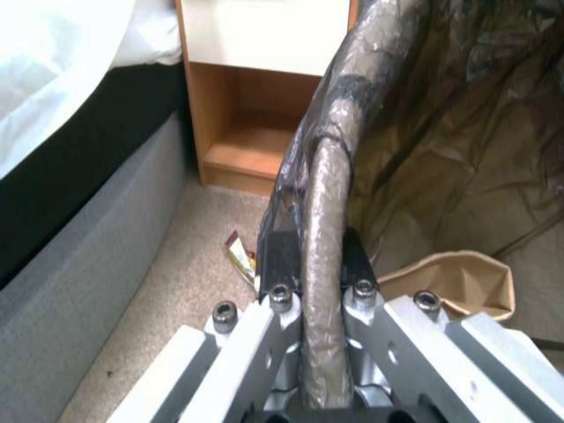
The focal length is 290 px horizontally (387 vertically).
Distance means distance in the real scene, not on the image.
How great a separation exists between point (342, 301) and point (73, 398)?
567 mm

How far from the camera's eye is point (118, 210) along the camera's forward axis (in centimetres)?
53.5

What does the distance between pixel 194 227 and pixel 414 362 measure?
720mm

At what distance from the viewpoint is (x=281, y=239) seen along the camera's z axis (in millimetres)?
122

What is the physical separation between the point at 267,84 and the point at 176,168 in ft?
1.260

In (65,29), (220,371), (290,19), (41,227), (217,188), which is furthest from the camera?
(217,188)

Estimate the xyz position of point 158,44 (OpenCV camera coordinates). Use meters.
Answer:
(-0.247, -0.250, 0.578)

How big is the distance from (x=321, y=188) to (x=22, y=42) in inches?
13.97

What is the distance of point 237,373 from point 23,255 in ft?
1.541

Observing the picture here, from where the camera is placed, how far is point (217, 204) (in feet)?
2.649

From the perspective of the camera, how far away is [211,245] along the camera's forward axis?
2.327ft

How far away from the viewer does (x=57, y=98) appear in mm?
337

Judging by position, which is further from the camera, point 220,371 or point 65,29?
point 65,29

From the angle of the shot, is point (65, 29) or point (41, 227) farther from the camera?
point (41, 227)

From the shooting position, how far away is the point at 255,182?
0.822 meters

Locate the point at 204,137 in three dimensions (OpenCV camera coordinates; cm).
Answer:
(-21.4, -15.2, 80.7)

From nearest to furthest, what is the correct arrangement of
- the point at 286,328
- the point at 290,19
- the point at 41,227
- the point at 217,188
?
the point at 286,328, the point at 41,227, the point at 290,19, the point at 217,188

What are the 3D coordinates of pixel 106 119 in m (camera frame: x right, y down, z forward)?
(-0.301, -0.117, 0.493)

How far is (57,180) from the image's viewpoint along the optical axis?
1.389ft

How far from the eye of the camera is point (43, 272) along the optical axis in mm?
404

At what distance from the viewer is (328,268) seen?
103mm

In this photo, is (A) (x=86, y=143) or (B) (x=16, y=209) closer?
(B) (x=16, y=209)

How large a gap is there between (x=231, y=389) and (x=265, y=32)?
607mm
